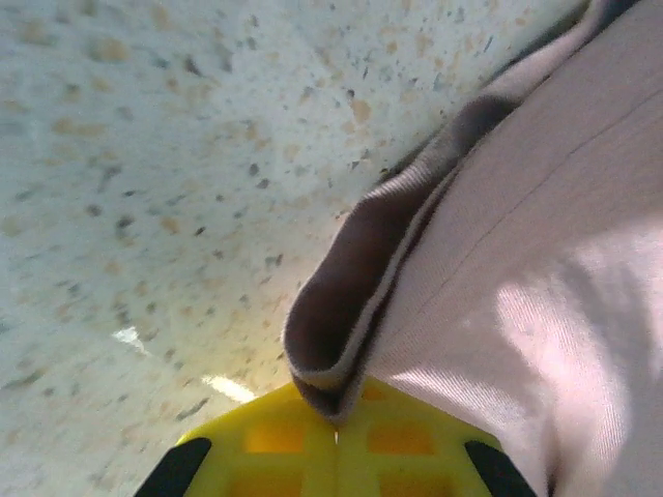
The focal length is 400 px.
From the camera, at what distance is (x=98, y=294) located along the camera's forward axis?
7.0 centimetres

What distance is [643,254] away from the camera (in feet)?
0.398

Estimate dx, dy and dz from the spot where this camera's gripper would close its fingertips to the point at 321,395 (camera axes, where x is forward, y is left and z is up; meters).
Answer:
(-0.015, 0.003, 0.006)

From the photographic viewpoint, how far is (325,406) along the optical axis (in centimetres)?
7.4

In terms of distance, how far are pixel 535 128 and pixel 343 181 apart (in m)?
0.049

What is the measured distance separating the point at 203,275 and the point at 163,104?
3.1 cm

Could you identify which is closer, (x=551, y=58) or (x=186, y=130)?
(x=186, y=130)

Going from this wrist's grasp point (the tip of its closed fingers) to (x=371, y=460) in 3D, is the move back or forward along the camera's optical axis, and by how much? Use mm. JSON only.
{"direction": "back", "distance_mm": 35}

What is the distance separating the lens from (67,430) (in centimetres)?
8.0

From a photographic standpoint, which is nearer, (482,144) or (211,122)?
(211,122)

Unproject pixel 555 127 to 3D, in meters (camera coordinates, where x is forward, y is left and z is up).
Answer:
(0.094, -0.053, 0.028)

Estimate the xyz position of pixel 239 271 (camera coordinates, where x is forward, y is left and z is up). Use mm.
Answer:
(79, 18, -5)

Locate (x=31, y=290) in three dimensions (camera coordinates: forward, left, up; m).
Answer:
(0.065, 0.049, -0.007)

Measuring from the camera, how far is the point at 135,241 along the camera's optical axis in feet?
0.224

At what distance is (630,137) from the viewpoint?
10.2 cm

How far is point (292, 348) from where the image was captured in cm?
8.7

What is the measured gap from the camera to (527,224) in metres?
0.103

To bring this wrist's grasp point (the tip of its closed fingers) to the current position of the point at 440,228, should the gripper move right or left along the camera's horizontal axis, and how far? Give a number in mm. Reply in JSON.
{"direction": "right", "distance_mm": 24}

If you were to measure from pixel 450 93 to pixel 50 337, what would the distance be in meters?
0.086

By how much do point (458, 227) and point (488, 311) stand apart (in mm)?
30

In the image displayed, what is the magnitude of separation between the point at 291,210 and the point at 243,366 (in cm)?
3.8

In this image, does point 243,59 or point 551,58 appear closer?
point 243,59

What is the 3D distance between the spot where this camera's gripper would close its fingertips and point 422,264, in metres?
0.036

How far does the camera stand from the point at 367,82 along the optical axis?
2.80 inches

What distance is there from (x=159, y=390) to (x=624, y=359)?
148 mm
